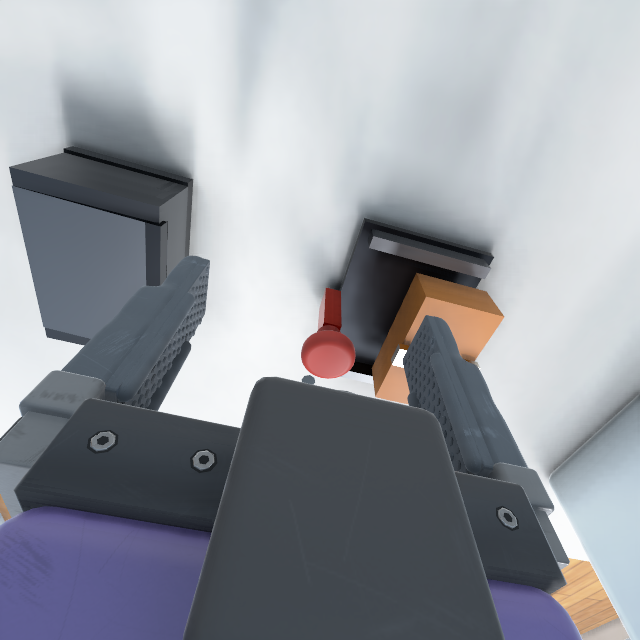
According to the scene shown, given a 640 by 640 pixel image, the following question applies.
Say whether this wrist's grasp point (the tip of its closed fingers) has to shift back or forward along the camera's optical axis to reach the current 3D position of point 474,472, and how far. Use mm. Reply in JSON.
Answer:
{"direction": "back", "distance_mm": 62}

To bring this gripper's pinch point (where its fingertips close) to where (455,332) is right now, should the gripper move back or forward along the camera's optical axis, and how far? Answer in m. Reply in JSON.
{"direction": "forward", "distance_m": 0.033}

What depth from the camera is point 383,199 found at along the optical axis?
0.197 meters

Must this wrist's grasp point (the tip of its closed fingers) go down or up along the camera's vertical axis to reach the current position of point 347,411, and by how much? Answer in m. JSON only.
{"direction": "down", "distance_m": 0.017}

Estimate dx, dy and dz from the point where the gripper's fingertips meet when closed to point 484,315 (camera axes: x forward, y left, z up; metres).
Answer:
(0.026, -0.089, 0.000)

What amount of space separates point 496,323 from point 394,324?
57mm

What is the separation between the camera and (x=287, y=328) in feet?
0.820

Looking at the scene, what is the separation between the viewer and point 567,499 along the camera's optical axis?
0.999 ft

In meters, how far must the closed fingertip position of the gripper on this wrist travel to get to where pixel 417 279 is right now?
0.073

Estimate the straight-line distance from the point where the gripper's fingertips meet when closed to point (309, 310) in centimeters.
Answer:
8.3

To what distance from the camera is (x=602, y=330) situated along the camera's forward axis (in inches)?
9.46

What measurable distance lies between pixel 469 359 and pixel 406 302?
48 mm

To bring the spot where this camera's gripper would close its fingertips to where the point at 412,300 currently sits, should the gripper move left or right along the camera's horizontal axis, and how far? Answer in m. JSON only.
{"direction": "right", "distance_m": 0.055}

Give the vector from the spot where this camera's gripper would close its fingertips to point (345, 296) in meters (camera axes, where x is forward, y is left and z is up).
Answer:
(0.068, -0.019, 0.012)

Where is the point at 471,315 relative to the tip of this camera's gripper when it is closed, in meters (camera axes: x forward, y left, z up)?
(0.027, -0.082, 0.000)

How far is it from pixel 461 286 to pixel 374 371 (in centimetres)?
7.8

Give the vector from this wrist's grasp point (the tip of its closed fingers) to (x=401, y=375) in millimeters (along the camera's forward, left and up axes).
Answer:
(52, -51, -36)

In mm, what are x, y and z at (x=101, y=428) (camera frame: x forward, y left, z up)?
(64, 40, -20)

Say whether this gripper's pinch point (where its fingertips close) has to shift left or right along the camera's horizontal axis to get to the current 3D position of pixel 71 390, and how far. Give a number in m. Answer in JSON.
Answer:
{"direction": "left", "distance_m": 0.052}

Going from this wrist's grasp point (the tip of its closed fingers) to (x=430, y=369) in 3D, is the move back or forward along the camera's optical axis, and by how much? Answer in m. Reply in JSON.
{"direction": "back", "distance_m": 0.020}
